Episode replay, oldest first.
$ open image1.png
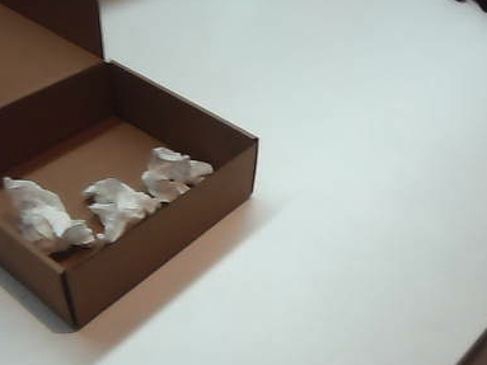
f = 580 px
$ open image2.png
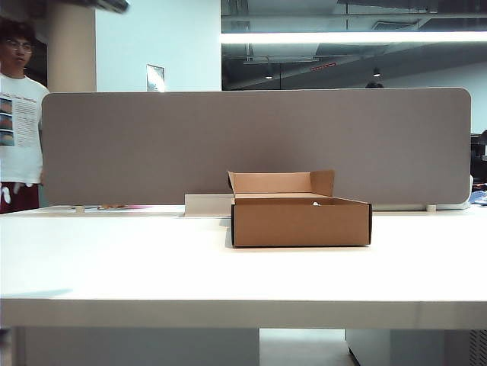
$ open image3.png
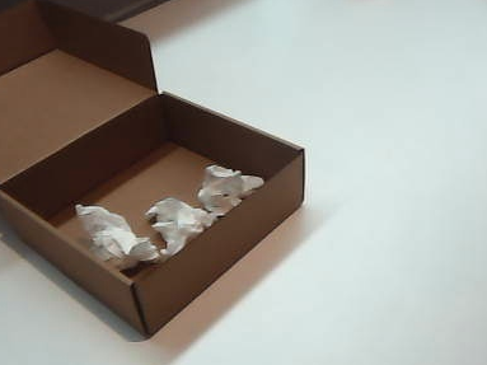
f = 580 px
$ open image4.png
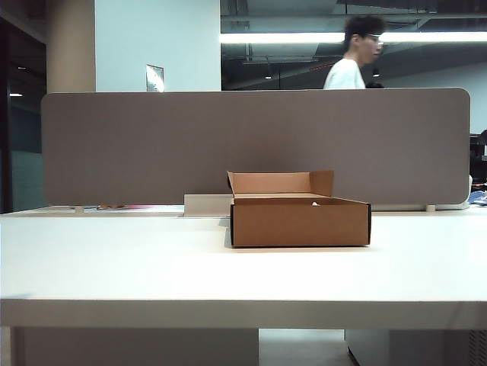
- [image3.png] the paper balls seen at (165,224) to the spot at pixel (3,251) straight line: 15.6 centimetres.
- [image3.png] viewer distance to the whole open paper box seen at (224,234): 46.2 centimetres.
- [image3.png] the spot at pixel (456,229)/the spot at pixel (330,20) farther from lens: The spot at pixel (330,20).
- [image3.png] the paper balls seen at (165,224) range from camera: 50.8 centimetres.
